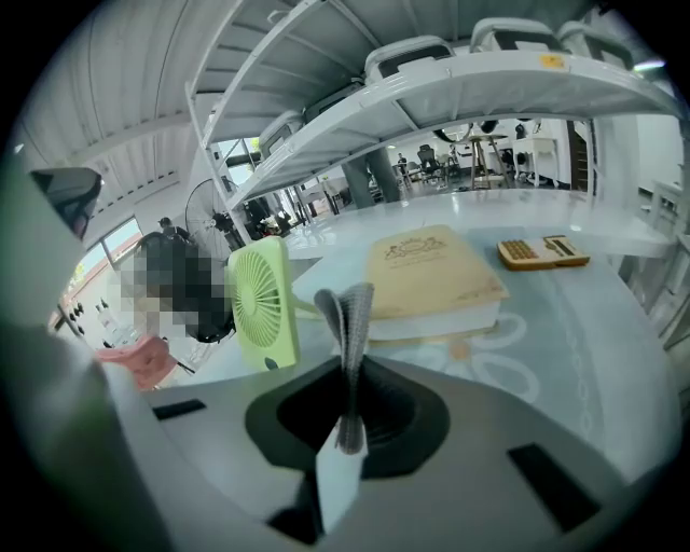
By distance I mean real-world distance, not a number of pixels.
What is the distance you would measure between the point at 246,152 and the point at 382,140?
515.7 centimetres

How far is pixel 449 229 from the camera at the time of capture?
253 mm

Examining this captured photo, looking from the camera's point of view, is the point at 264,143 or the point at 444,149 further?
the point at 444,149

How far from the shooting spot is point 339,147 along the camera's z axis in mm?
669

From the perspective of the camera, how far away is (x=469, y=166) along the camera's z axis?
357.0 cm

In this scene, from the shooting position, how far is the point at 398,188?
4.057 feet

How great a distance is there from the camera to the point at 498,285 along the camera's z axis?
11.7 cm

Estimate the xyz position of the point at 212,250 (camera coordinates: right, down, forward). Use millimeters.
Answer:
(-2919, -503, 2831)

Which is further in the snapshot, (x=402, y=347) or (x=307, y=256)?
(x=307, y=256)

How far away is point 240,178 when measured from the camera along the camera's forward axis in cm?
360.2

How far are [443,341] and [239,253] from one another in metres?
0.257

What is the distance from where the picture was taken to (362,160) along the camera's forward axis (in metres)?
1.092

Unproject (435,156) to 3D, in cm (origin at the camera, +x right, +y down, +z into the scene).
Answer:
(251.1, -348.8, 387.5)

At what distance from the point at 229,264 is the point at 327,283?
193mm

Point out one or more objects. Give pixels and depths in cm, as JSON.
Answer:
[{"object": "thin grey folded cloth", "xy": [350, 318], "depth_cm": 10.0}]

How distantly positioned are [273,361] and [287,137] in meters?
0.851

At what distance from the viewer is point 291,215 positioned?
4554mm

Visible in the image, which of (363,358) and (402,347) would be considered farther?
(402,347)
